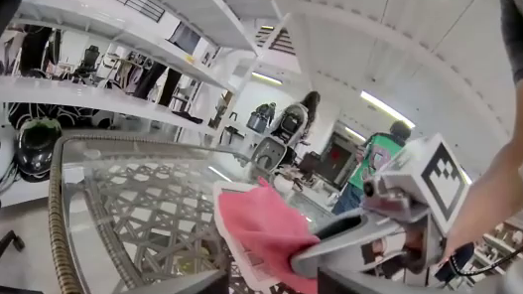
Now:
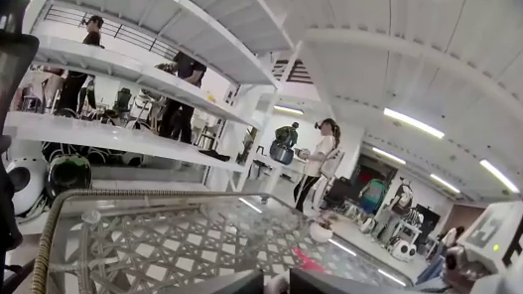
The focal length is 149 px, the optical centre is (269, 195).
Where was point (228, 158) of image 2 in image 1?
[201, 121]
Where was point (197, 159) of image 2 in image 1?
[169, 119]
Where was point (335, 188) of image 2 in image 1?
[305, 161]
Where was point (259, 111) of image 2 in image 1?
[236, 76]
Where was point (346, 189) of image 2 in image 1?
[316, 164]
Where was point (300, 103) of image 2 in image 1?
[279, 73]
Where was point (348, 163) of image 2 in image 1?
[321, 139]
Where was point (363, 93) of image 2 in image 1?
[344, 73]
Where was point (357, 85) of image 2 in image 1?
[340, 65]
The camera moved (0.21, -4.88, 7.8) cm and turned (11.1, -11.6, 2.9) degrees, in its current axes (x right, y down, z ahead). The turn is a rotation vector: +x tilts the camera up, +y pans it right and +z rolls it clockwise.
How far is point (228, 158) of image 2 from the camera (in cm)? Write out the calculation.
Match in image 1: (201, 121)
Lens distortion: too large to triangulate
Depth ≈ 138.9 cm
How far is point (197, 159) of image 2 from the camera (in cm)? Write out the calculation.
Match in image 1: (169, 119)
Lens distortion: too large to triangulate
Depth ≈ 98.8 cm
